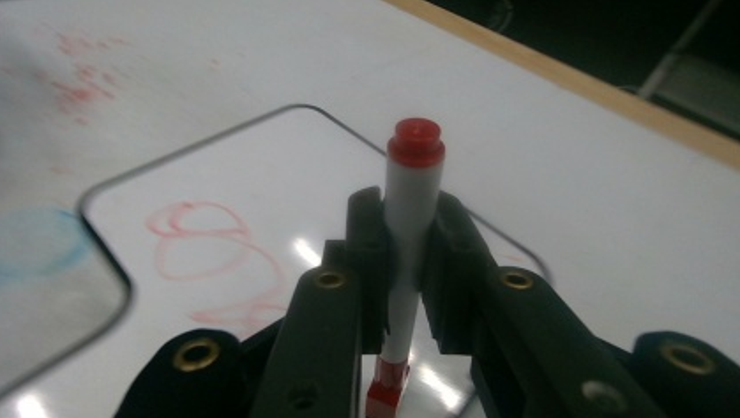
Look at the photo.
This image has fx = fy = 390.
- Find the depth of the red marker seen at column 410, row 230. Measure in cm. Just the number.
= 8.5
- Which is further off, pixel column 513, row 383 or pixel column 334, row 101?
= pixel column 334, row 101
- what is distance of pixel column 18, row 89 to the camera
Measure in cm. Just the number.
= 25.7
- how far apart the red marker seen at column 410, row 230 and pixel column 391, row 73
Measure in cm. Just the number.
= 27.6
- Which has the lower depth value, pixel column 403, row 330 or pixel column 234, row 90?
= pixel column 403, row 330
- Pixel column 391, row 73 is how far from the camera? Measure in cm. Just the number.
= 33.3
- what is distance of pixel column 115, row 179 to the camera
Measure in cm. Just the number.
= 21.4
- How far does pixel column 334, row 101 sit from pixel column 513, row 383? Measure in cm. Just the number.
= 26.0
